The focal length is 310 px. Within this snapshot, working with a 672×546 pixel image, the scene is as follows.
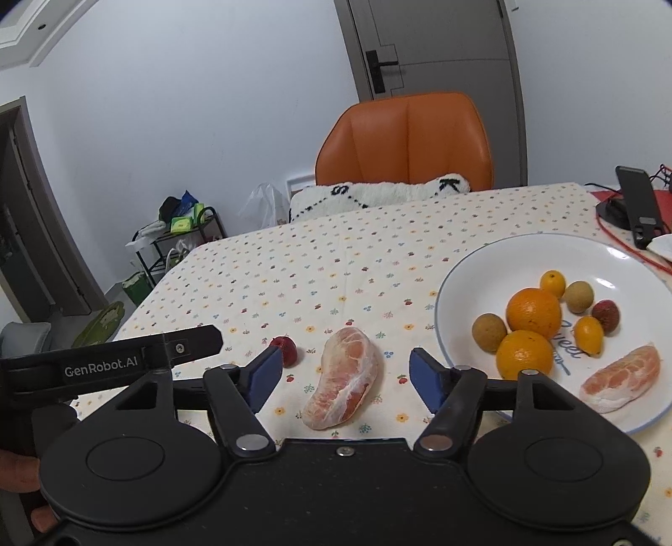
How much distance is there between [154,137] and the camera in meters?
1.568

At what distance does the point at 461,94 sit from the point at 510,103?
3.479 ft

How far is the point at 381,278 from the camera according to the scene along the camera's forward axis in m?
0.326

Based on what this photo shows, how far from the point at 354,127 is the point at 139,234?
66.34 inches

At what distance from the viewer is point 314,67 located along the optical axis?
4.422ft

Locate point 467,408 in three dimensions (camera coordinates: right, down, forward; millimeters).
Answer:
(30, 33, 69)

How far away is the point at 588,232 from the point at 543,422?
0.364 meters

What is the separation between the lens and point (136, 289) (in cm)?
179.2

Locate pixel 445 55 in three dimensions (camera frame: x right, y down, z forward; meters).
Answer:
(0.508, -1.125, 1.238)

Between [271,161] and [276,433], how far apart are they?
5.521 ft

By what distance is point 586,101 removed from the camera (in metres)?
0.766

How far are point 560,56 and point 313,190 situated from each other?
1167 millimetres

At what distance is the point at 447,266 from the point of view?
0.310m

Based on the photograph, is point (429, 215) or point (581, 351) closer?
point (581, 351)

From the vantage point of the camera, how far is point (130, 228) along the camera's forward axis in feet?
6.369

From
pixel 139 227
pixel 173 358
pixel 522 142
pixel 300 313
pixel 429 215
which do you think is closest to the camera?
pixel 173 358

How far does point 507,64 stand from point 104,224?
2.947m

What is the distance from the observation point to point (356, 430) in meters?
0.187

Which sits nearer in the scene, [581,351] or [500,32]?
[581,351]

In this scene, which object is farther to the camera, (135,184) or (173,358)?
(135,184)

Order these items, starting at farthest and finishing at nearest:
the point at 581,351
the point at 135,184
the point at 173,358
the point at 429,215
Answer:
the point at 135,184 > the point at 429,215 > the point at 581,351 > the point at 173,358

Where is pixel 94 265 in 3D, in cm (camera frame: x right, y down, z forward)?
(-221.2, -10.1, 211.3)

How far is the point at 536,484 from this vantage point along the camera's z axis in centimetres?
3.9
